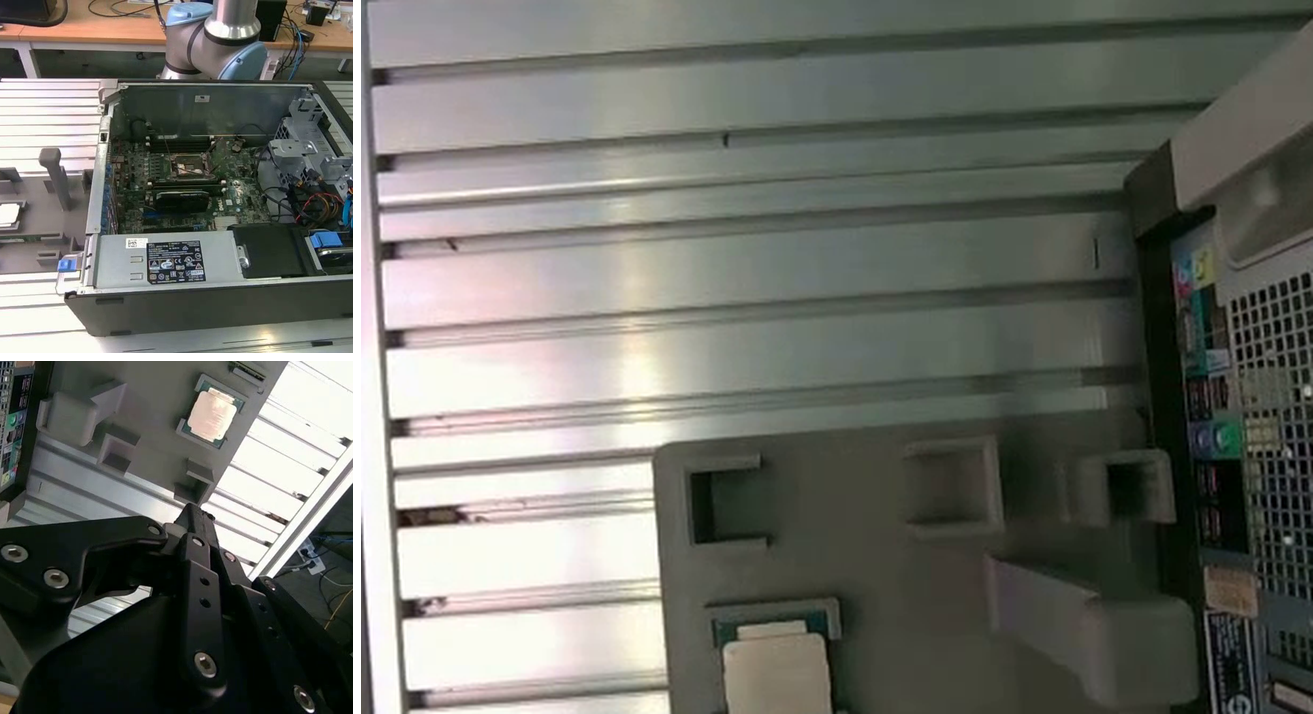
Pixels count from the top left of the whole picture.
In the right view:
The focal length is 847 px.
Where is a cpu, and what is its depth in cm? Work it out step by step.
Pixel: (773, 685)
Edges: (724, 696), (829, 681)
Size in pixels = √((829 - 724)² + (696 - 681)²) = 106 px
Real size ≈ 4.4 cm
Distance from the camera = focal length × real size / size in pixels = 847 × 4.4 / 106 = 35.2 cm
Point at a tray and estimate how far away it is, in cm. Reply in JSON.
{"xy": [953, 567], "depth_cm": 36.6}
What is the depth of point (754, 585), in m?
0.364
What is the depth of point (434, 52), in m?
0.375
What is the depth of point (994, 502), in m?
0.330
